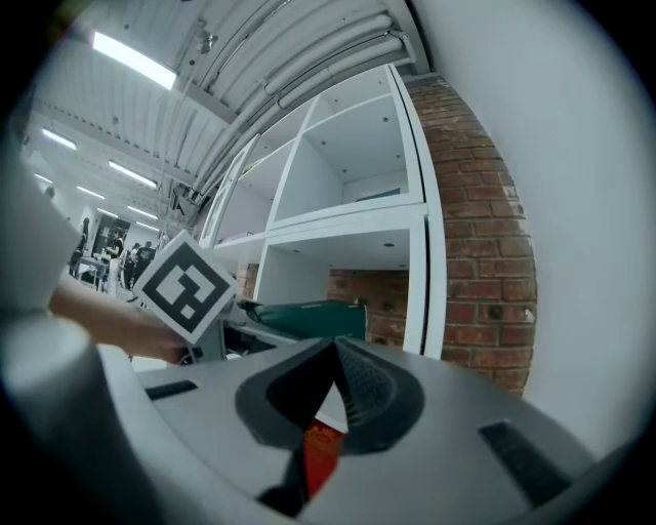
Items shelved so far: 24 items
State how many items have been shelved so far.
So far, 24 items have been shelved.
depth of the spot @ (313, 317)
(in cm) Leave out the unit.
19.0
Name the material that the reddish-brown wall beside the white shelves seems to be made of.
Brick
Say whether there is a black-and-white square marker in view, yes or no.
Yes, there is.
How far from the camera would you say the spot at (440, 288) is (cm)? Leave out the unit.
12.8
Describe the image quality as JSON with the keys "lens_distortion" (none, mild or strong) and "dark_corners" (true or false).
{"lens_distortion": "strong", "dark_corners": true}
